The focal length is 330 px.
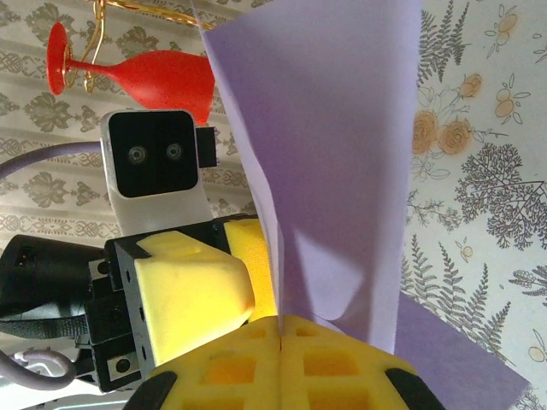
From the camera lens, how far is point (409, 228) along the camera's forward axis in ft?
0.99

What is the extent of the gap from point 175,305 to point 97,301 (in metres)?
0.07

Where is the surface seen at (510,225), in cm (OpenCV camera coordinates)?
(15.1, 1.4, 21.3)

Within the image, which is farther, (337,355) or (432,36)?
(432,36)

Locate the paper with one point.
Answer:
[333, 154]

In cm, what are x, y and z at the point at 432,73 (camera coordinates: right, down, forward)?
(14.0, -11.8, 29.6)

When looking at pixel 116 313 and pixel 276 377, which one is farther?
pixel 116 313

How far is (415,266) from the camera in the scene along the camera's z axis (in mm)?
290

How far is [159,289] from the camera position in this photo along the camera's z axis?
10.1 cm

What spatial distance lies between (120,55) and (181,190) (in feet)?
1.76

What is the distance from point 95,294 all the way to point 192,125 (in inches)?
3.83

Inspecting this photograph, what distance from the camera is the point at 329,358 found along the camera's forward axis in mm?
71

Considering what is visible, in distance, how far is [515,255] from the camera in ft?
0.68

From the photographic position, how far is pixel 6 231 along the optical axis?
59.9 centimetres

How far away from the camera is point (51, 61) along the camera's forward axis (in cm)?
33.8

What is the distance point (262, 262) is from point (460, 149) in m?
0.20

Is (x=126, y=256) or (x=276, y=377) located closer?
(x=276, y=377)

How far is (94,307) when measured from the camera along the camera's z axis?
0.473ft
